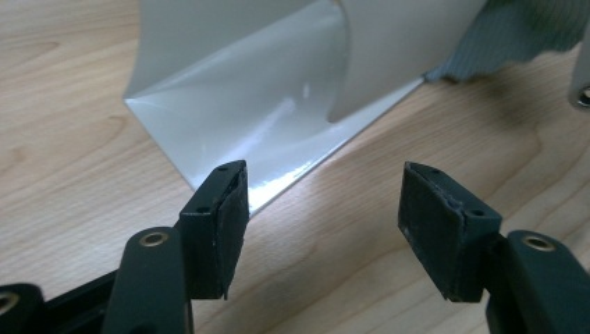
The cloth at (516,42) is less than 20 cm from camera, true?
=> Yes.
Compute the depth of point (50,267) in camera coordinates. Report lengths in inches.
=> 4.3
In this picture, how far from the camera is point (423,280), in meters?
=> 0.117
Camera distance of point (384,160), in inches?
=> 5.5
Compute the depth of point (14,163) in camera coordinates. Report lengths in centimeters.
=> 12.5
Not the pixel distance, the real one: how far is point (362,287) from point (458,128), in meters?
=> 0.095
